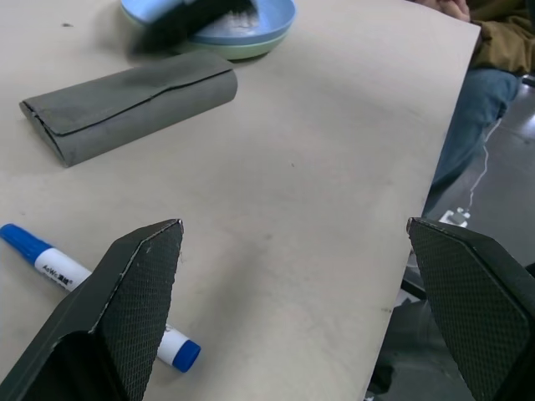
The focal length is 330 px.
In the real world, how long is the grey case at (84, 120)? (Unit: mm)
157 mm
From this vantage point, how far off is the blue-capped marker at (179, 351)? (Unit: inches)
5.6 in
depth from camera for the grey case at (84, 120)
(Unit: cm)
22.2 cm
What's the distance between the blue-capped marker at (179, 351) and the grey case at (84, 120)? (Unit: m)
0.169 m
